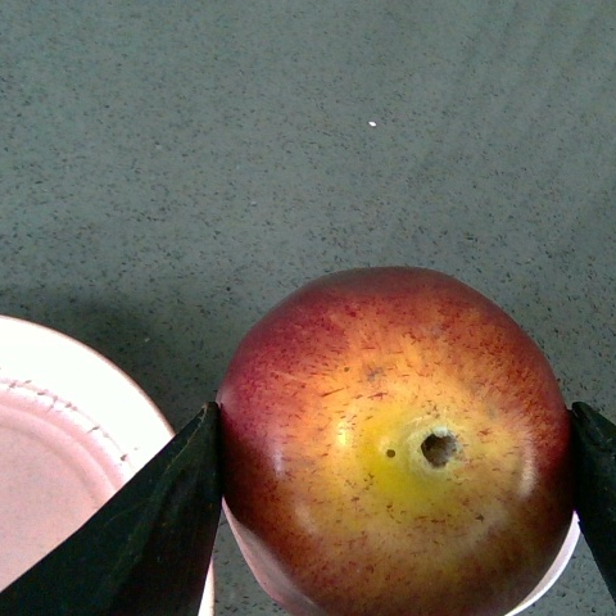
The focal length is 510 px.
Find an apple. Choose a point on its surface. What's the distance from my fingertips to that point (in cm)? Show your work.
Where the fingertips would meet: at (388, 423), depth ≈ 10.2 cm
Apple: at (395, 438), depth ≈ 8.4 cm
Forward = object depth − fingertip depth = 8.4 − 10.2 = -1.8 cm
Right of the fingertips ≈ 0.0 cm
Down from the fingertips ≈ -0.1 cm
Straight-line distance = √(forward² + right² + down²) = √((-1.8)² + 0.0² + (-0.1)²) = 1.8 cm
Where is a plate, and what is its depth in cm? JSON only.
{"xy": [10, 449], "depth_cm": 20.3}
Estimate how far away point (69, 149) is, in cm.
29.0
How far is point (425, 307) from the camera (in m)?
0.094
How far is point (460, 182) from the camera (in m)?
0.333
